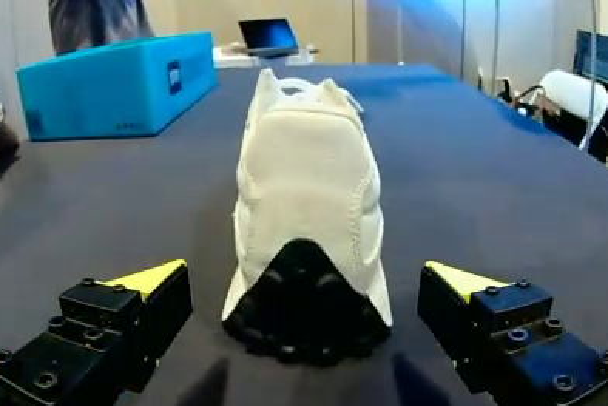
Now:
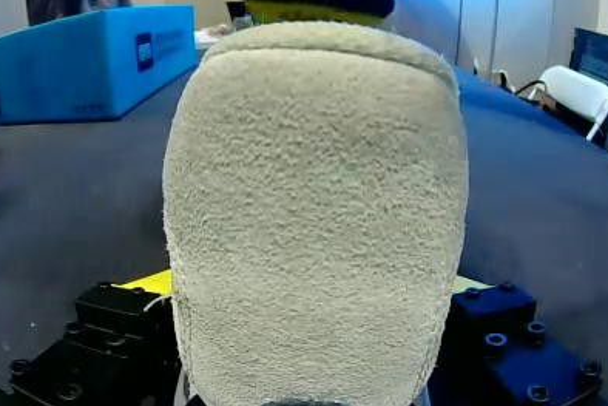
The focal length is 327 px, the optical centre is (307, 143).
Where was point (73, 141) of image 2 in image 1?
[119, 154]
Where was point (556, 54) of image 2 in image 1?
[559, 57]
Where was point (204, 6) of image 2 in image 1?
[217, 25]
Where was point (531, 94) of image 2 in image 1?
[532, 99]
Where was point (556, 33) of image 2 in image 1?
[558, 36]
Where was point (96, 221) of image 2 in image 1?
[155, 213]
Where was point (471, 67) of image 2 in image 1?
[476, 75]
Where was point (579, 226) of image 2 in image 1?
[536, 210]
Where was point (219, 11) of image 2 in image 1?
[231, 29]
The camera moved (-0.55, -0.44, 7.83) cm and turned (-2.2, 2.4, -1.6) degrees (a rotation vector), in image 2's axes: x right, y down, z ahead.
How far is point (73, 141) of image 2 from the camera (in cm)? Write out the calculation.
Same point in image 1: (119, 154)
Lens distortion: too large to triangulate
Estimated depth: about 30.4 cm
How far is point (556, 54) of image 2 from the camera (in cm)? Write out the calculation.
Same point in image 1: (559, 57)
Lens distortion: too large to triangulate
Estimated depth: about 190.7 cm
